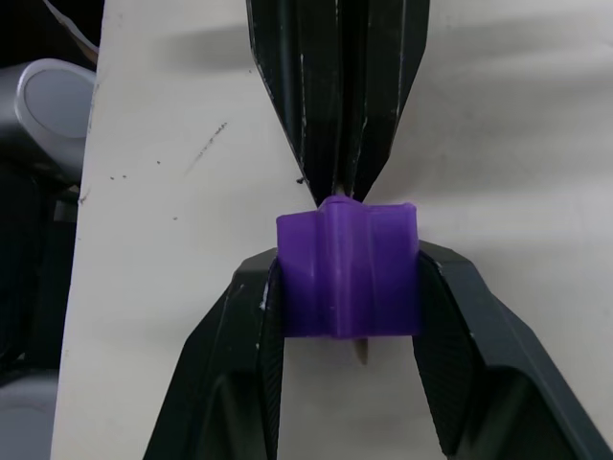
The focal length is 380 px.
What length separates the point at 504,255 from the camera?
101 mm

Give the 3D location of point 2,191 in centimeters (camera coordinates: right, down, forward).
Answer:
(-20.9, -2.4, 25.4)

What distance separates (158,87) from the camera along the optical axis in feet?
0.420

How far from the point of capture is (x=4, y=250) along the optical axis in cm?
24.6

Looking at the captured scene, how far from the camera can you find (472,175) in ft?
0.354

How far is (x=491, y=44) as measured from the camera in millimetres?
119

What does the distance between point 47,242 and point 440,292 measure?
0.306m

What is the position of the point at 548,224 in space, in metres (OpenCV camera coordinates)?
(0.067, -0.001, 0.102)

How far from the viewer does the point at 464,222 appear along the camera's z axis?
104 millimetres

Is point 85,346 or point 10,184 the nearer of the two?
point 85,346

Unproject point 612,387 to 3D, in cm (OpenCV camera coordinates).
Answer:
(7.5, 3.9, 9.0)

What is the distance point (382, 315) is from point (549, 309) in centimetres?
5.0

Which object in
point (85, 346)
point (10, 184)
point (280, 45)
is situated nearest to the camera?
point (280, 45)

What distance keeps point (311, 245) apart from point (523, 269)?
0.195ft

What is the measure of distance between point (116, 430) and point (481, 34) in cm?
16.1

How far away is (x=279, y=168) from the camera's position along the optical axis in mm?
114

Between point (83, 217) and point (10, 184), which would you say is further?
point (10, 184)

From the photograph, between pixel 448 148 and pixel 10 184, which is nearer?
pixel 448 148

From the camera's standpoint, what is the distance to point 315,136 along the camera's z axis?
7.8 centimetres

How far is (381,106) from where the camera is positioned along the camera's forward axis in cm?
7.8

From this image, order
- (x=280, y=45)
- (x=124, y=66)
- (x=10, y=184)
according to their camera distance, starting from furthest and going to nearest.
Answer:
(x=10, y=184) > (x=124, y=66) > (x=280, y=45)

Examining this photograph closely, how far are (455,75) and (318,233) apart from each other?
0.074 m
